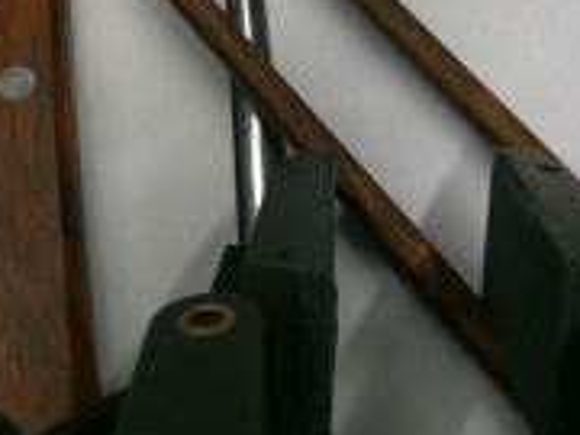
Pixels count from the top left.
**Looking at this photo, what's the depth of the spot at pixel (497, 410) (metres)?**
0.102 metres.

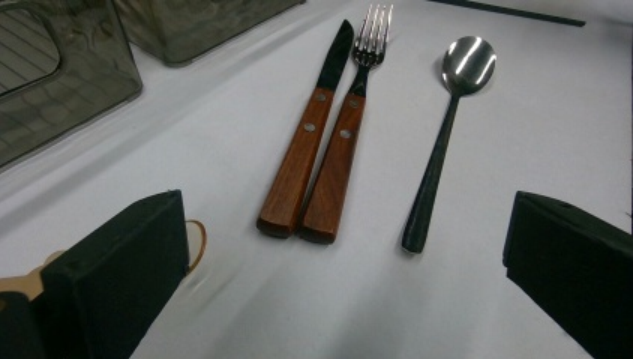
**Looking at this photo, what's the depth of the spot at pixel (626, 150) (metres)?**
0.205 metres.

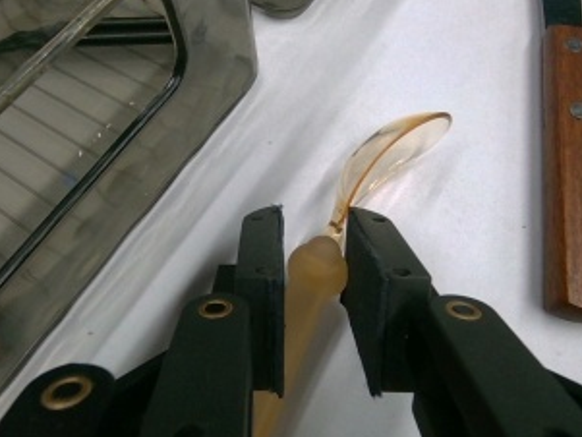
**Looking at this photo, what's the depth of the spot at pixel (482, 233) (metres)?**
0.121 metres.

